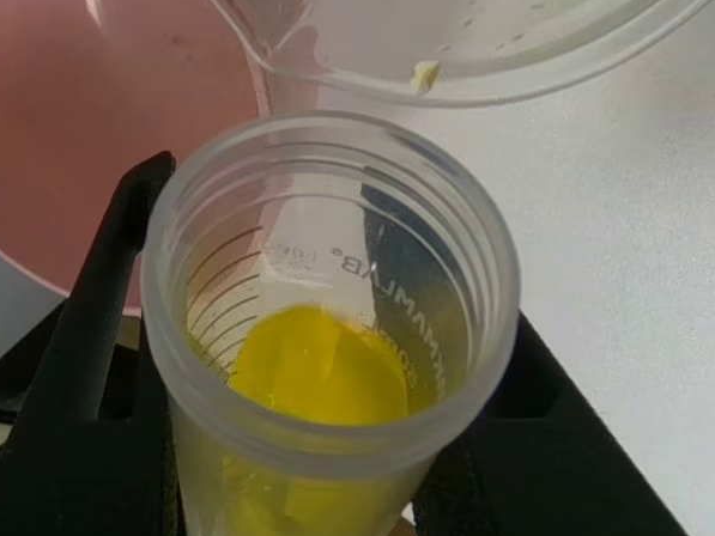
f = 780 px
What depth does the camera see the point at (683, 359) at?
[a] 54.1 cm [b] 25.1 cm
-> b
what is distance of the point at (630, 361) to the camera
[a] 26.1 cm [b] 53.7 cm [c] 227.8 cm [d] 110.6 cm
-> a
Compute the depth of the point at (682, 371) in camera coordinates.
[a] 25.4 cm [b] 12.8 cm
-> a
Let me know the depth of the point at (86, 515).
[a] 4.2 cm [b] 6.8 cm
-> b
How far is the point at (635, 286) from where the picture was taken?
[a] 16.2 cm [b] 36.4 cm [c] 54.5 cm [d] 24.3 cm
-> d
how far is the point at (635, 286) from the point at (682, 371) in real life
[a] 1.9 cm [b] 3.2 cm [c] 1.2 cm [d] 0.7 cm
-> b
